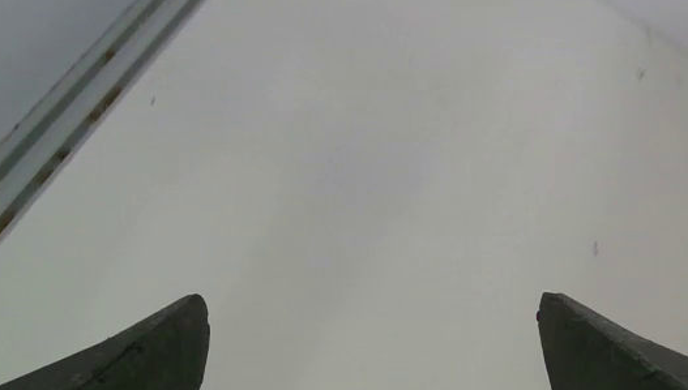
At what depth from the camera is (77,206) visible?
0.40m

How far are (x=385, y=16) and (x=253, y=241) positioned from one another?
25.4 centimetres

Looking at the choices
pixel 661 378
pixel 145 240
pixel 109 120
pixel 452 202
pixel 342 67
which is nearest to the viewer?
pixel 661 378

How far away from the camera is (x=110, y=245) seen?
0.39 metres

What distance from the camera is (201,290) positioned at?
390 mm

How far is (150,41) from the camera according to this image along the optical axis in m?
0.48

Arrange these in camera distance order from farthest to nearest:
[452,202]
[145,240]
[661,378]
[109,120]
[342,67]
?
[342,67] → [452,202] → [109,120] → [145,240] → [661,378]

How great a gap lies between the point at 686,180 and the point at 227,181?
0.44 metres

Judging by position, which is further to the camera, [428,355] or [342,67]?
[342,67]

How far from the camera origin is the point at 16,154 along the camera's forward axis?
41.4 centimetres

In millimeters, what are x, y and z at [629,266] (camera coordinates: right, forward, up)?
(252, 476, -63)

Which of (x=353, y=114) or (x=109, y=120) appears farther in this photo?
(x=353, y=114)

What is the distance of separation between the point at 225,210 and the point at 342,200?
8.9 cm

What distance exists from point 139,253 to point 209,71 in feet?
0.53

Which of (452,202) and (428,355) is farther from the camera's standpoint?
(452,202)

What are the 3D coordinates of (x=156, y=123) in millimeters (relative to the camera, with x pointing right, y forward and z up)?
(-139, 436, 53)

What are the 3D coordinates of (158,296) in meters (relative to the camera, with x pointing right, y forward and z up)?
(-0.124, 0.382, -0.069)

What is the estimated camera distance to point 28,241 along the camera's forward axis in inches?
14.96

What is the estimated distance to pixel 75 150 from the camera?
0.41 metres

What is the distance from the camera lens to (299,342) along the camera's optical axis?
1.274 ft

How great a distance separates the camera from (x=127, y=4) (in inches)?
19.53

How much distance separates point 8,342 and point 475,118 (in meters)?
0.39

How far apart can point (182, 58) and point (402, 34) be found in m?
0.20
